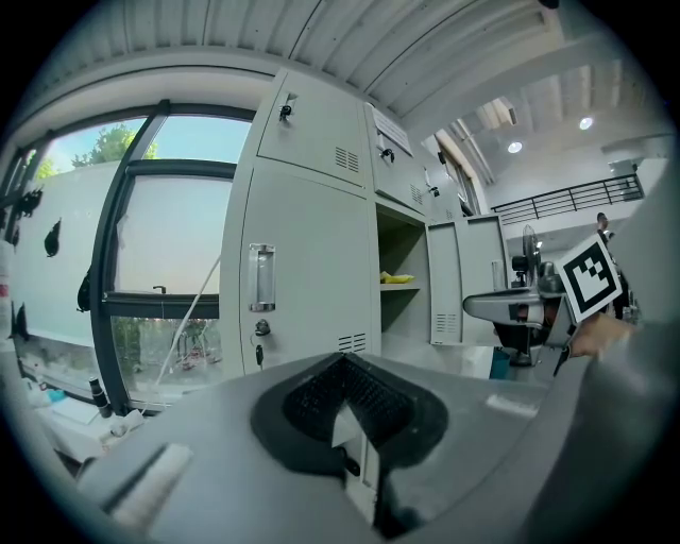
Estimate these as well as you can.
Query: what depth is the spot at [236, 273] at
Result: ~21.7 centimetres
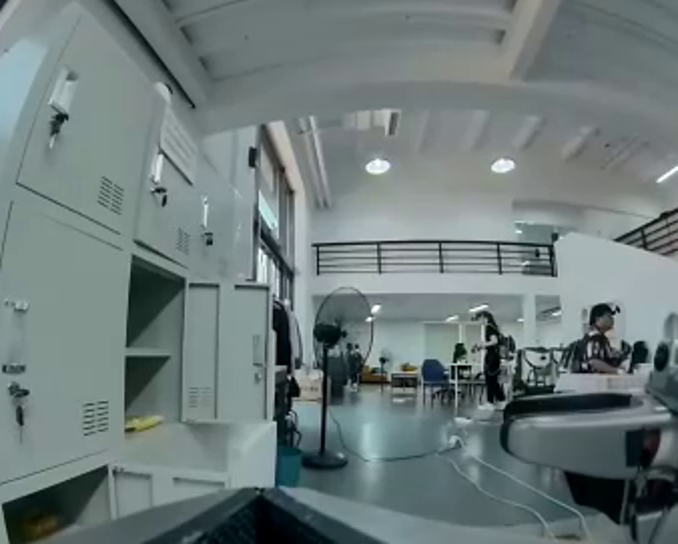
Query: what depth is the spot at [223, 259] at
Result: ~108.0 centimetres
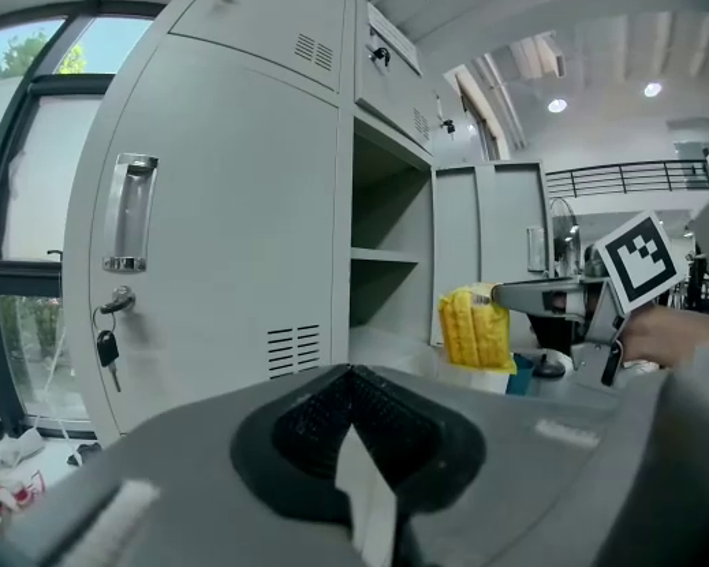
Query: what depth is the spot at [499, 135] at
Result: ~394.8 centimetres
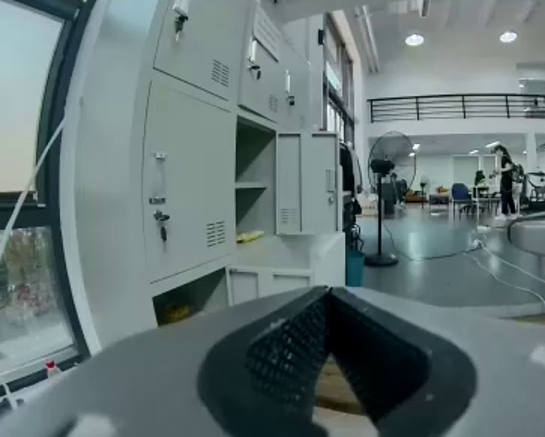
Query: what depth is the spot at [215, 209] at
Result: ~62.5 centimetres
